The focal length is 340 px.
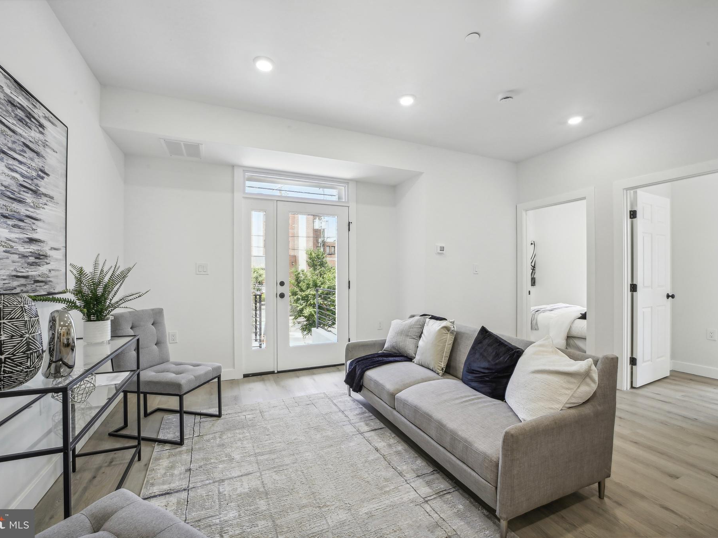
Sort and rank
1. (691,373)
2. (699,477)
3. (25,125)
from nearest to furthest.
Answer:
(25,125) < (699,477) < (691,373)

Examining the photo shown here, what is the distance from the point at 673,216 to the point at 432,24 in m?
4.04

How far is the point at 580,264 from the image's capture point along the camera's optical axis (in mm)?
5635

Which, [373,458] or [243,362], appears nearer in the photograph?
[373,458]

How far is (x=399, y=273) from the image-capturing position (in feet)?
14.7

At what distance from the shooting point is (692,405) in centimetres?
303

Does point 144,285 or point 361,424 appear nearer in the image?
point 361,424

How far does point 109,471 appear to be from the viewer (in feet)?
6.27

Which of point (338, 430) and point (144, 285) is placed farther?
point (144, 285)

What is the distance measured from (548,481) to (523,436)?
0.31m

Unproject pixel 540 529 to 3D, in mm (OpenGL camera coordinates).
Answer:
(809, -1166, -1536)

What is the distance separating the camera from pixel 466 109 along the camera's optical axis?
3.15 metres

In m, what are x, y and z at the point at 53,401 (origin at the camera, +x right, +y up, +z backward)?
(-1.48, -0.64, -1.60)

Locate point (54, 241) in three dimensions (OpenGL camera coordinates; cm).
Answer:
(-171, 16, -185)

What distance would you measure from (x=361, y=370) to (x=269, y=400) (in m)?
0.93

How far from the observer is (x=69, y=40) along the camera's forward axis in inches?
82.9

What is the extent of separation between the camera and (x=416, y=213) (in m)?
4.16

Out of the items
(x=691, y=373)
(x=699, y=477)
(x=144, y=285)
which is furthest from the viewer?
(x=691, y=373)

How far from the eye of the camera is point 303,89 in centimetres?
275

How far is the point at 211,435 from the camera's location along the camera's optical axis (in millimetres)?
2340

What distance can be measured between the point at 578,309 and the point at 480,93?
3.08m

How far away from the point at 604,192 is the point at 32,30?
4636 mm

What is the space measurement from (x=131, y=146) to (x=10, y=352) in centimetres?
260
